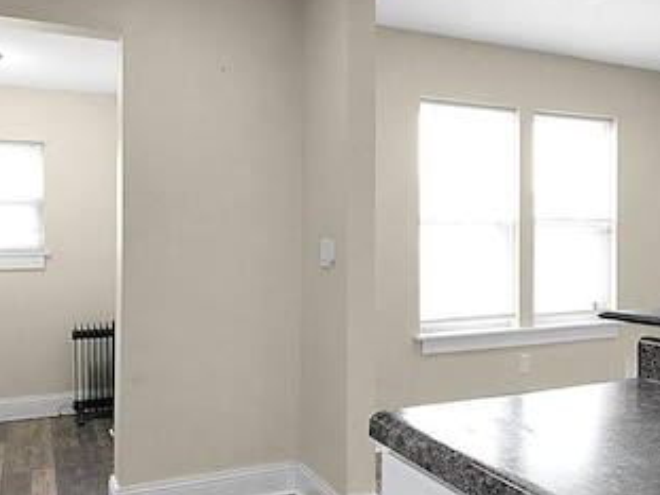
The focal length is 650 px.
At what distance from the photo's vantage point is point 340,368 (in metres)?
2.80

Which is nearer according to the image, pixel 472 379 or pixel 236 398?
pixel 236 398

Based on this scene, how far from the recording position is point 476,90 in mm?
4151

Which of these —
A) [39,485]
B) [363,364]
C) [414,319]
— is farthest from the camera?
[414,319]

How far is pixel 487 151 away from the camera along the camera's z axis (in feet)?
14.0

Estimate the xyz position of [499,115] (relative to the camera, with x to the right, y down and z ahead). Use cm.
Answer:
(113, -87, 430)

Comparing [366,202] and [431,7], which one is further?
[431,7]

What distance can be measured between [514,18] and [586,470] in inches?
130

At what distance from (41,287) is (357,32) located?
3.24 metres

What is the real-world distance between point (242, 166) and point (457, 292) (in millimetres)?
1779

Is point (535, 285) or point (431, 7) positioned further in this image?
point (535, 285)

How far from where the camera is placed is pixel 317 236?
9.90ft

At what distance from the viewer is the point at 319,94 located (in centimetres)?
300

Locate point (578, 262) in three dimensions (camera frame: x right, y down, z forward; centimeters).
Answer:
(176, 11, 457)

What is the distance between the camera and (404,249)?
393 centimetres

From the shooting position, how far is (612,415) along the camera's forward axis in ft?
3.92

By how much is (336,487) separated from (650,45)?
3.41 metres

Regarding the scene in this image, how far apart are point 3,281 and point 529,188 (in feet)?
12.3

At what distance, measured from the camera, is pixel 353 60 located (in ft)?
9.00

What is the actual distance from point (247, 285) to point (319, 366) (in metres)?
0.52

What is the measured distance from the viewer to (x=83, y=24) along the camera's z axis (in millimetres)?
2797

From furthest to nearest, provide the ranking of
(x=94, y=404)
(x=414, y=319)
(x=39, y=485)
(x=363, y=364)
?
(x=94, y=404)
(x=414, y=319)
(x=39, y=485)
(x=363, y=364)

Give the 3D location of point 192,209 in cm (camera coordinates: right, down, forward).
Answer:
(-63, -18, 299)
